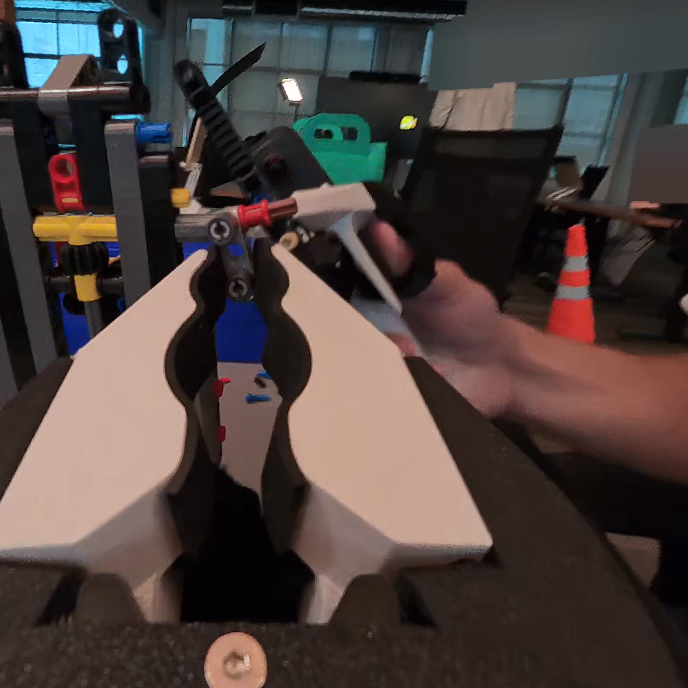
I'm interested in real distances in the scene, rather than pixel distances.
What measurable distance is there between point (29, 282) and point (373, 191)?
154mm

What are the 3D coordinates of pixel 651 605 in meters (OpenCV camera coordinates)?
(0.147, 0.129, 0.302)

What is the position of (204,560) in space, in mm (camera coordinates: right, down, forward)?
(-79, 117, 276)

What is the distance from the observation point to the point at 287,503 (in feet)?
0.252

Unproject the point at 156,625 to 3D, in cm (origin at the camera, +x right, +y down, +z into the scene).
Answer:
(-2.0, 2.9, 5.2)

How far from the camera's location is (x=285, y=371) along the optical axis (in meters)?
0.105

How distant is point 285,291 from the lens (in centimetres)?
11.6

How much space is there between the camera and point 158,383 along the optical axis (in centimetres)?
8.5

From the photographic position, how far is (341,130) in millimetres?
1461

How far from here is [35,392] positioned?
0.079 m

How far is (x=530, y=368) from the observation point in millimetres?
345

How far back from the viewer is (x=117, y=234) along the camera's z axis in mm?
124

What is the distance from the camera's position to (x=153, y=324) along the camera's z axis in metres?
0.098
